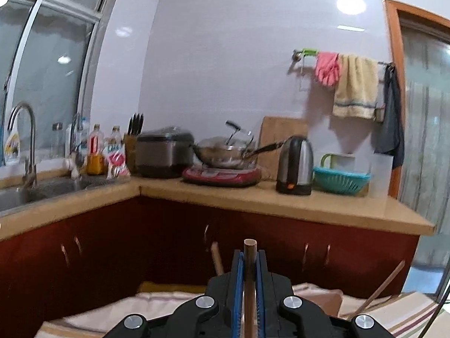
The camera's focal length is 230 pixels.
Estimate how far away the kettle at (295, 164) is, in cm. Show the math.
Actual size ≈ 14.1 cm
Endpoints: (278, 163), (313, 166)
Size in the image = sqrt((313 - 278)^2 + (166 - 163)^2) = 35 px
Depth = focal length * actual size / size in the image = 230 * 14.1 / 35 = 92.7 cm
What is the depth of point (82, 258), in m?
0.602
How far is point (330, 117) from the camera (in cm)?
116.3
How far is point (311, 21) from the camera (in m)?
1.053
